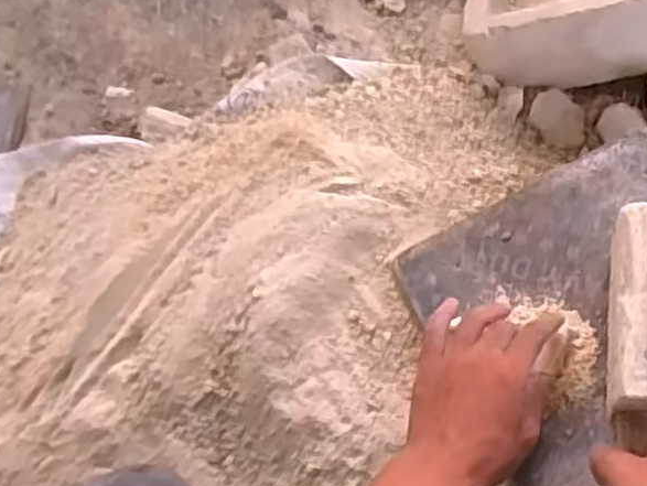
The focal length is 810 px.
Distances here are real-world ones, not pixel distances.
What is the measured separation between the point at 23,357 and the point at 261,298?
0.691 feet

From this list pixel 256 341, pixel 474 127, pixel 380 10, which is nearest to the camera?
pixel 256 341

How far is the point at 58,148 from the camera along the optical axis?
0.858 m

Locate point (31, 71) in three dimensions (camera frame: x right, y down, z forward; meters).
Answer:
(-0.288, -0.178, 0.909)

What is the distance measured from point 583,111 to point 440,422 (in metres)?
0.356

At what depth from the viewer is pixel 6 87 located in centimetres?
90.3

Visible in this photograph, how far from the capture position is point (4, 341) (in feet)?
2.489

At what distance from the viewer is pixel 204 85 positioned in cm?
85.6

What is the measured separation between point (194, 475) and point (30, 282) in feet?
0.791

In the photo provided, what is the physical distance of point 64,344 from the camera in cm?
71.5

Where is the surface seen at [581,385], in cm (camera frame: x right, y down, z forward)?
(19.4, 10.8, 59.1)

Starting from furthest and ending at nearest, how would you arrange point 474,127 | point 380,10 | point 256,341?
1. point 380,10
2. point 474,127
3. point 256,341

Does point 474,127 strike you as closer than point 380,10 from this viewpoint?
Yes

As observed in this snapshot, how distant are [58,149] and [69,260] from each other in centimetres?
14.4

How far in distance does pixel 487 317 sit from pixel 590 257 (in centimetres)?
12.2

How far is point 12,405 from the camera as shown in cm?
72.5

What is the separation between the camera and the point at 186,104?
33.60 inches

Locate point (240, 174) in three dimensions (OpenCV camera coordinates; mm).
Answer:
(-68, -61, 747)

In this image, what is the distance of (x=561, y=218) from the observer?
643mm

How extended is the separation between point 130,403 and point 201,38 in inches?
15.36

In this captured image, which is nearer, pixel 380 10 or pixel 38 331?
pixel 38 331

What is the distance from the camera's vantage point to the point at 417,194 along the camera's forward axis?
70.1 centimetres
